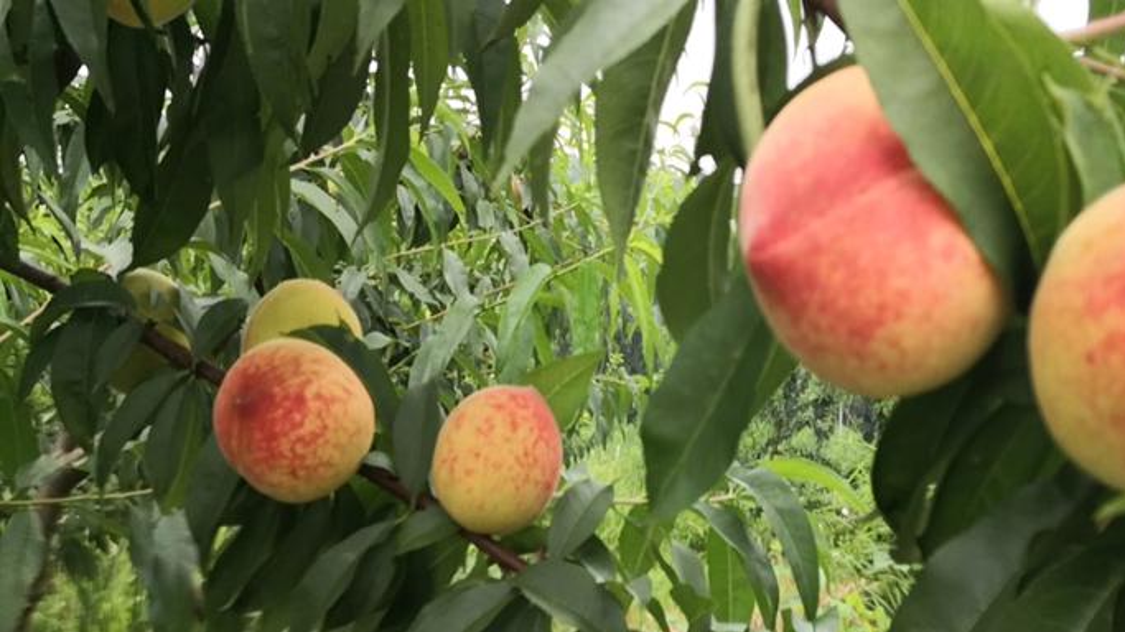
Measured from the camera, the peach @ x=862, y=250 is 31 centimeters away.
From the camera's viewpoint, the closer of the green leaf @ x=704, y=402 and pixel x=890, y=56 is pixel x=890, y=56.
Between pixel x=1081, y=176 and pixel x=666, y=440, the one closer to the camera is pixel x=1081, y=176.
